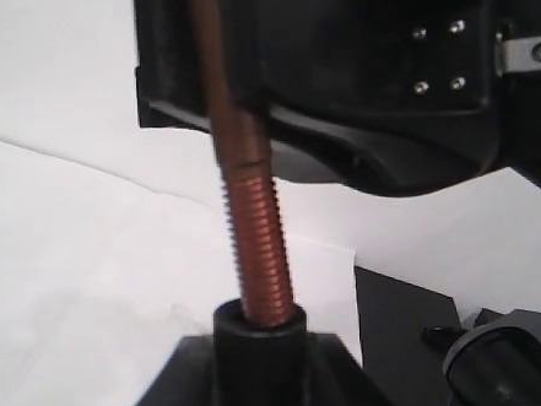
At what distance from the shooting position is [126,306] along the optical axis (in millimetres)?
590

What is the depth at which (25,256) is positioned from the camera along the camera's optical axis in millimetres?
605

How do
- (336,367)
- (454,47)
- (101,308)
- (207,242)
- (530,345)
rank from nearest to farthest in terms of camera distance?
(336,367) → (454,47) → (530,345) → (101,308) → (207,242)

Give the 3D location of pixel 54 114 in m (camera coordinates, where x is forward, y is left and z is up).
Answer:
(0.740, 0.265, 0.108)

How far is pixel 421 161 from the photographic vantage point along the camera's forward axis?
0.14 meters

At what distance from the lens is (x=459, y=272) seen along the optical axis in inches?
31.09

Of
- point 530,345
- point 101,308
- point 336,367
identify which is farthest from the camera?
point 101,308

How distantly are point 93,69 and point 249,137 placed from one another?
64.4 centimetres

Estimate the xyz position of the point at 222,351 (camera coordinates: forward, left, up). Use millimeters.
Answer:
(104, 8, -26)

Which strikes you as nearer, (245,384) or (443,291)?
(245,384)

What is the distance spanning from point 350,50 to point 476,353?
1.278 feet

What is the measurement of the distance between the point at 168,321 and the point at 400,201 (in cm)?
32.7

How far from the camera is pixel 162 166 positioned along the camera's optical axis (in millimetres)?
755

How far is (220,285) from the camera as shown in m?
0.66

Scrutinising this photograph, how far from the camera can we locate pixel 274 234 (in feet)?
0.34

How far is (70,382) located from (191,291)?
17.3 cm

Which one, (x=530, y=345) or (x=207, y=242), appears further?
(x=207, y=242)

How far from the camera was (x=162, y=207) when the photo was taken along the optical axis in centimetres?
76.0

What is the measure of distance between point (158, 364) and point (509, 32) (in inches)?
18.31

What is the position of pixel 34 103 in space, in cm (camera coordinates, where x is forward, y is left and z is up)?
(73.5, 28.7, 12.1)

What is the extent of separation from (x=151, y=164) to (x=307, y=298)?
0.26 m

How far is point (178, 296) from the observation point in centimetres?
62.6

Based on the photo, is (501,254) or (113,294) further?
(501,254)
